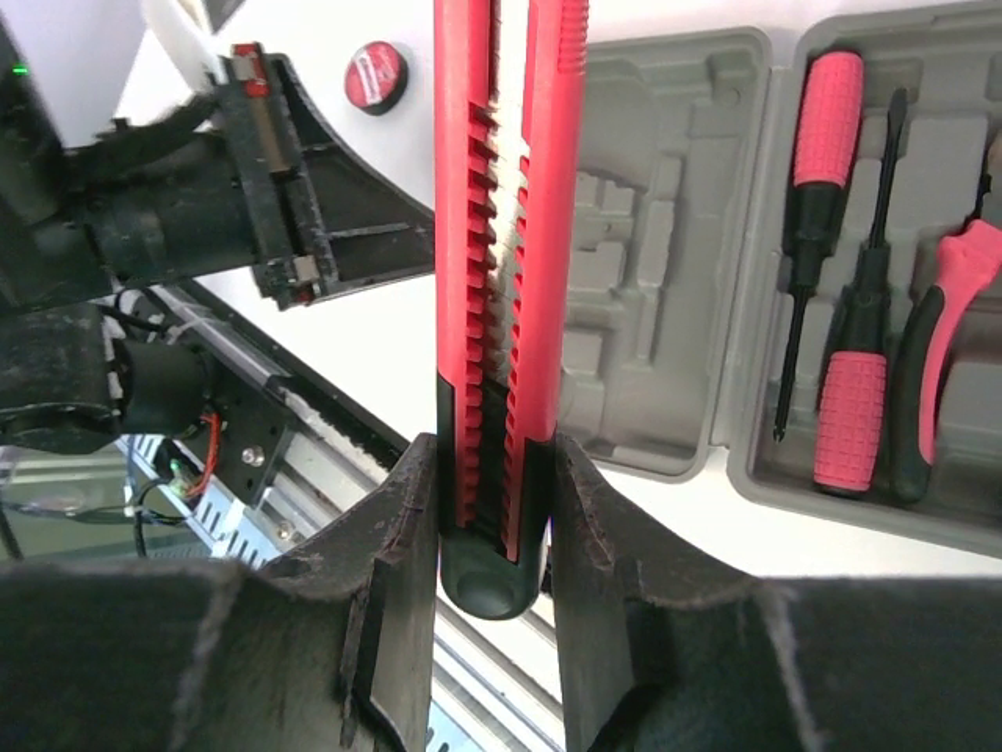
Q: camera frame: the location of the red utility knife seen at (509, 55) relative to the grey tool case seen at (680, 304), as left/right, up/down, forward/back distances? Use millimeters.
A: left 80 mm / up 18 mm / back 187 mm
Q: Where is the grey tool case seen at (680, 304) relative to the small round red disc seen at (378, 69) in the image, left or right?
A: right
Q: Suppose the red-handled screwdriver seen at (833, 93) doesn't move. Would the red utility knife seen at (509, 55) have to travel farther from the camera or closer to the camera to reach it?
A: farther
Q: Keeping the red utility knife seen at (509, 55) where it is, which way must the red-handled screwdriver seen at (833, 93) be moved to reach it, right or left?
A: left
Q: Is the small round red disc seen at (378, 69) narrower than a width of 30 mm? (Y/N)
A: N
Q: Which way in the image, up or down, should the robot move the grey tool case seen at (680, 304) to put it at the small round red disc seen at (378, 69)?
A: up
